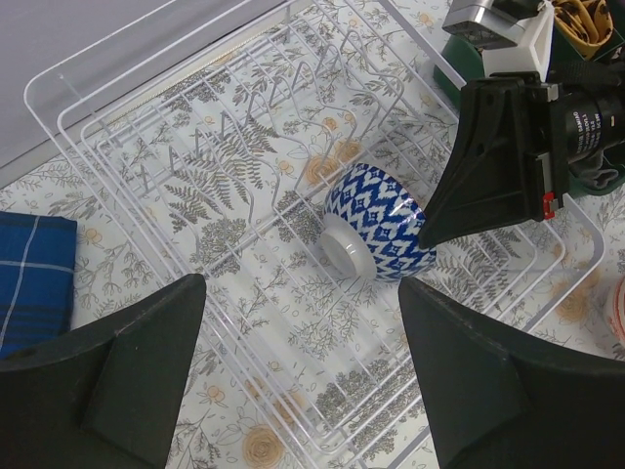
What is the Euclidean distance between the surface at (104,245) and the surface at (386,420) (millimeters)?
They're about 336 mm apart.
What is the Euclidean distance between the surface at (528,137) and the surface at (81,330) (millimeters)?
They're about 280 mm apart.
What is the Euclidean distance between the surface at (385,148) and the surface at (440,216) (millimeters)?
They're about 181 mm apart.
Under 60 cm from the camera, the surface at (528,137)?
Yes.
